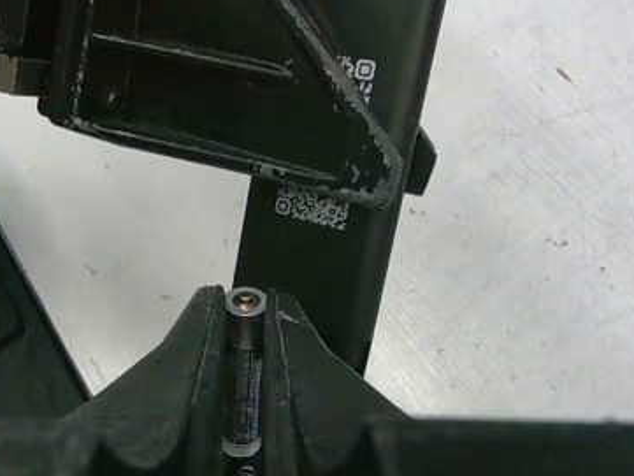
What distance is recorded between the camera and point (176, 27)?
0.17m

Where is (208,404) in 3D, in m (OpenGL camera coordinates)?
(-0.014, -0.021, -0.088)

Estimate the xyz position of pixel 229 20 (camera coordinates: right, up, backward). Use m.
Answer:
(-0.021, 0.052, -0.163)

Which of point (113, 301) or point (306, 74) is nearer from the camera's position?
point (306, 74)

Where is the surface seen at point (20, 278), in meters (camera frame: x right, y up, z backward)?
(-0.184, -0.025, -0.416)

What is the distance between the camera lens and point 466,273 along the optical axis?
396mm

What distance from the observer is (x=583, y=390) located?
0.37 metres

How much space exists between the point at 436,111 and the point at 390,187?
29.5cm

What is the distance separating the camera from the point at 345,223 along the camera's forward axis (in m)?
0.17

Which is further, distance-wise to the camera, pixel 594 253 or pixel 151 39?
pixel 594 253

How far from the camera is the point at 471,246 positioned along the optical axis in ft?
1.32

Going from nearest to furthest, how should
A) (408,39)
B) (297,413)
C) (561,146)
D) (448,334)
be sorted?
1. (297,413)
2. (408,39)
3. (448,334)
4. (561,146)

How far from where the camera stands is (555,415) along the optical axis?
14.29 inches

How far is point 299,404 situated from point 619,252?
1.149 feet

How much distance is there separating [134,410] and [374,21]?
0.11 meters

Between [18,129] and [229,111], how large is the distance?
352 mm

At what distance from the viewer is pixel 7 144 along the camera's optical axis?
1.505 feet

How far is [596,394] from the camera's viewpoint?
36.5cm

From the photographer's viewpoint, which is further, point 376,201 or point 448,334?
point 448,334

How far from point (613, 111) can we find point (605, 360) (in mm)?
153

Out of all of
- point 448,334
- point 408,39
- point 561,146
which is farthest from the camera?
point 561,146

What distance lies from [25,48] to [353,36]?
7.9 cm

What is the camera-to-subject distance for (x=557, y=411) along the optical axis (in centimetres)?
36.4
